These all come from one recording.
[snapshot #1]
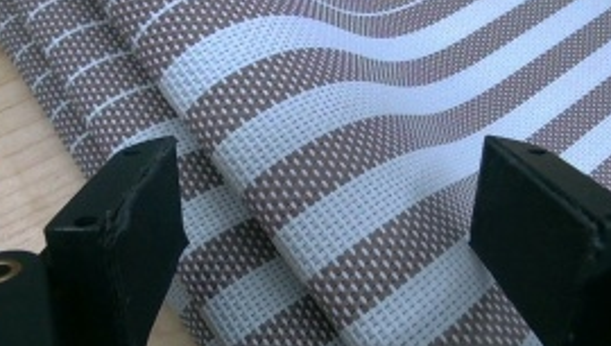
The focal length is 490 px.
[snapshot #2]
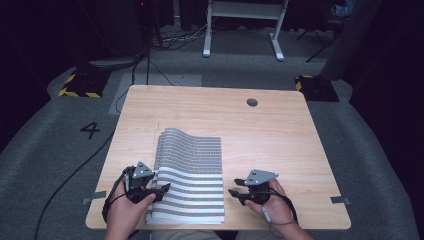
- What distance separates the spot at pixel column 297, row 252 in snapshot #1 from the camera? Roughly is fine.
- About 113 millimetres
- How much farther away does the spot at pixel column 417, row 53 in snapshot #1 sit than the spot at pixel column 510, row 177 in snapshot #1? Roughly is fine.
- About 96 millimetres
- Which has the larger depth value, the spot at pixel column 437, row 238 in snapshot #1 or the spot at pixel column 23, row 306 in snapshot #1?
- The spot at pixel column 437, row 238 in snapshot #1
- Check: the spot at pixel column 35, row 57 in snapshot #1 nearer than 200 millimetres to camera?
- Yes
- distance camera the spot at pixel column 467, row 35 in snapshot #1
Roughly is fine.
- About 199 millimetres
